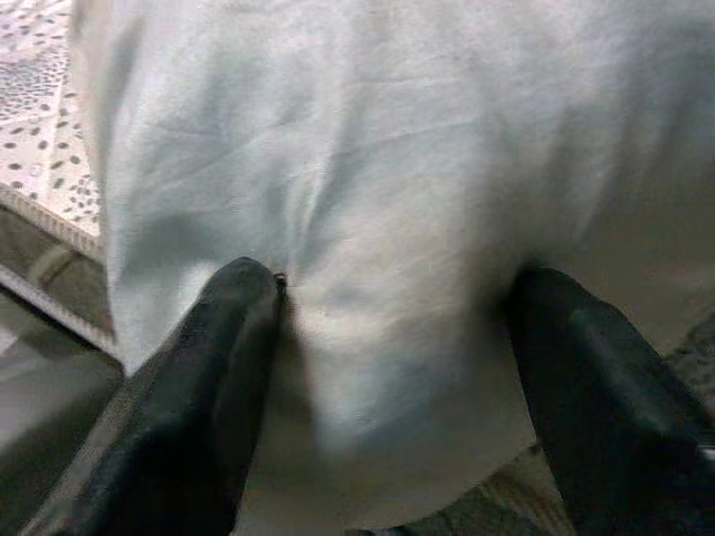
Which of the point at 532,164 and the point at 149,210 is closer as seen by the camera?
the point at 532,164

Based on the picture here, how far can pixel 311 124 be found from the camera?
0.275 ft

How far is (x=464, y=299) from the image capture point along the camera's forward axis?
0.272 feet

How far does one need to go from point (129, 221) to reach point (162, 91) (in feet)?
0.098

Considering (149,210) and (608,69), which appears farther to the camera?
(149,210)

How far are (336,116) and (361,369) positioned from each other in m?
0.046

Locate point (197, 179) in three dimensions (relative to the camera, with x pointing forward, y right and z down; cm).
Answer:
(9.7, -3.4, -1.8)

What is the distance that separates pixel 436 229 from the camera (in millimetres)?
80

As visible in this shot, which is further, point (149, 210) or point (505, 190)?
point (149, 210)

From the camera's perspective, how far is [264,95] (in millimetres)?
88

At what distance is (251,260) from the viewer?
0.097 metres

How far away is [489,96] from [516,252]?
29 mm

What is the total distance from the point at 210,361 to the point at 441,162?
49 millimetres

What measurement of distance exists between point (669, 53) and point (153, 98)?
0.100 metres

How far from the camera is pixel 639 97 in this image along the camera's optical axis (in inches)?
3.28

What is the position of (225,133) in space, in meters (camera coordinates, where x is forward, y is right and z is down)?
(0.093, -0.027, -0.026)

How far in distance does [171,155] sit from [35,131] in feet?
0.975

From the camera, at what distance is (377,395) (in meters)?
0.084

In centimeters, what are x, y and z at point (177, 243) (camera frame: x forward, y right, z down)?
(10.4, -4.1, -0.4)

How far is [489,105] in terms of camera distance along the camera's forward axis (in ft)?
0.261

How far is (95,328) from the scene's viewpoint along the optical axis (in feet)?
0.966
